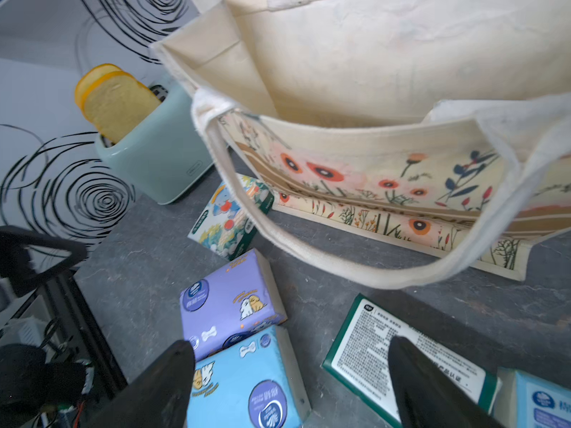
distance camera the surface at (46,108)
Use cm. roughly 49.8 centimeters
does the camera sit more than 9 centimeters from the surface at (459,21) yep
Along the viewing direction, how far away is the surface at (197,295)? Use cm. roughly 35.8 centimeters
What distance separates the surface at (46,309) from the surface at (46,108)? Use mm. roughly 405 millimeters
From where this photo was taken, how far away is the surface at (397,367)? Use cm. roughly 8.7 centimeters
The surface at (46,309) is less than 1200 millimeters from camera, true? yep
